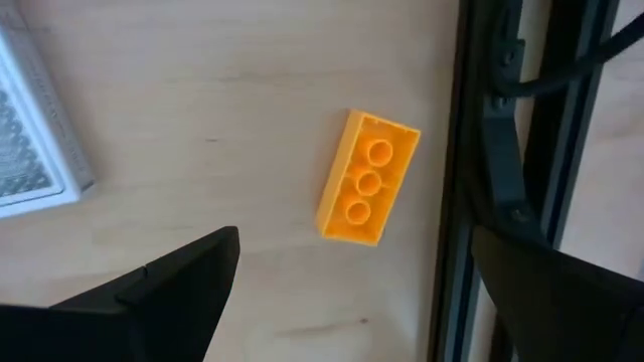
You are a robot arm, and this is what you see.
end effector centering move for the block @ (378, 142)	right 1.7 cm and up 1.8 cm
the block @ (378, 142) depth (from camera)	16.1 cm
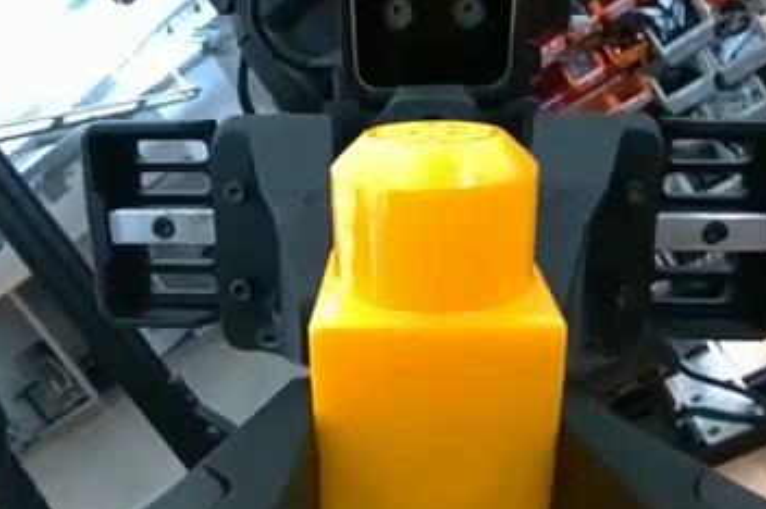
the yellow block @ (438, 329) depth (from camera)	8.5 cm
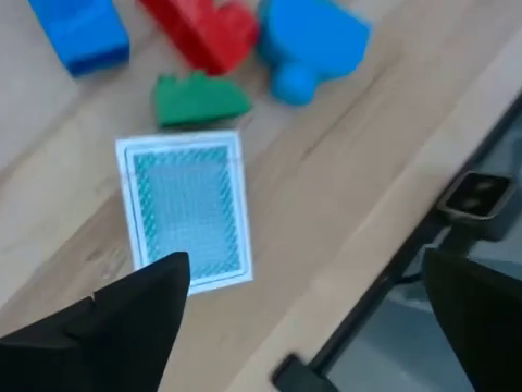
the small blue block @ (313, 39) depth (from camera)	19.4 cm
